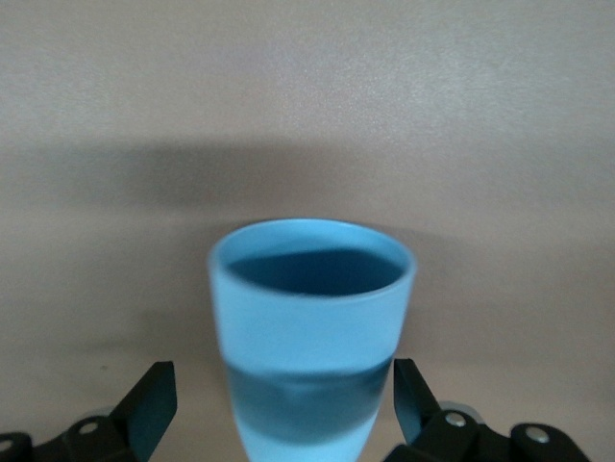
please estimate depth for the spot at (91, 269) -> 7.1 inches
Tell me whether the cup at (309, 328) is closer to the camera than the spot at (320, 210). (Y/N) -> Y
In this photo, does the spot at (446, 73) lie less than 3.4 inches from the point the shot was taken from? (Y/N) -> N
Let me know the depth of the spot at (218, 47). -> 6.0 inches
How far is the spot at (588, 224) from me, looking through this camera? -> 6.7 inches
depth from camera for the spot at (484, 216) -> 6.7 inches
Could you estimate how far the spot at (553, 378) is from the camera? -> 7.5 inches
